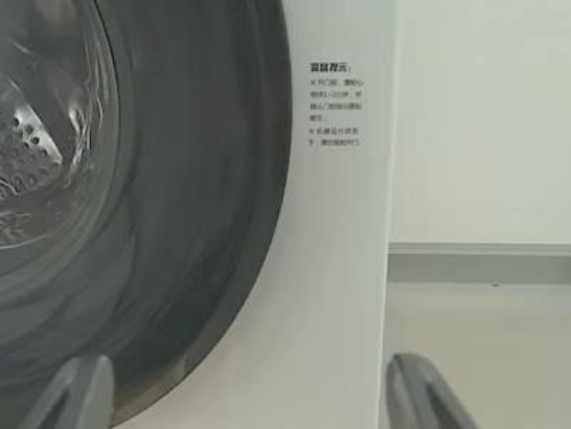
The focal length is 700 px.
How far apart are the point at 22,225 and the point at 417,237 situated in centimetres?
74.7

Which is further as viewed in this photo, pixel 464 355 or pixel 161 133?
pixel 464 355

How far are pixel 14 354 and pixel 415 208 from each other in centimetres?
75.5

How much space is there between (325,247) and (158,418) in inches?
7.04

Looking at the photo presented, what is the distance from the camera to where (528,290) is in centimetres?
115.9

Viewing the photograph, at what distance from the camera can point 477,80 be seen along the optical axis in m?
1.022

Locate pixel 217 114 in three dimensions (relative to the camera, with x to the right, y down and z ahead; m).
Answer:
(-0.038, -0.052, 0.397)

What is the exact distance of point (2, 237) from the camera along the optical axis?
0.473m

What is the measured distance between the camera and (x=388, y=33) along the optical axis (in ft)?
1.337

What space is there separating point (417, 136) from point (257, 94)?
2.274 feet

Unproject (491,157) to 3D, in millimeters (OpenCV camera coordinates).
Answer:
(298, -79, 1060)

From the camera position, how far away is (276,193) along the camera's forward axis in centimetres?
41.3

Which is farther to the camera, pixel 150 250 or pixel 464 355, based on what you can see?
pixel 464 355

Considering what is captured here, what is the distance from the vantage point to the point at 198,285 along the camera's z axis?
42.7 centimetres

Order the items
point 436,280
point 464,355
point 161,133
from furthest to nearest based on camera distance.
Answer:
point 436,280 → point 464,355 → point 161,133

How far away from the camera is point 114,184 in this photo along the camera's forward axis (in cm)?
42.6

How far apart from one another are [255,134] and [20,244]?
0.599 feet

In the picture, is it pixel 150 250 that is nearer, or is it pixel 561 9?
pixel 150 250

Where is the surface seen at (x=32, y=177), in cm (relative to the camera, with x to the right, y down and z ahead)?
(-16.5, -2.3, 46.5)

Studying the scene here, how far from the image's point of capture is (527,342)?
1001mm

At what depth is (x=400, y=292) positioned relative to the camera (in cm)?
116.2

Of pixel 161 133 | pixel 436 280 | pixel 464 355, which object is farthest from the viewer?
pixel 436 280

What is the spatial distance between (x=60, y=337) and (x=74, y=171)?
0.340 feet
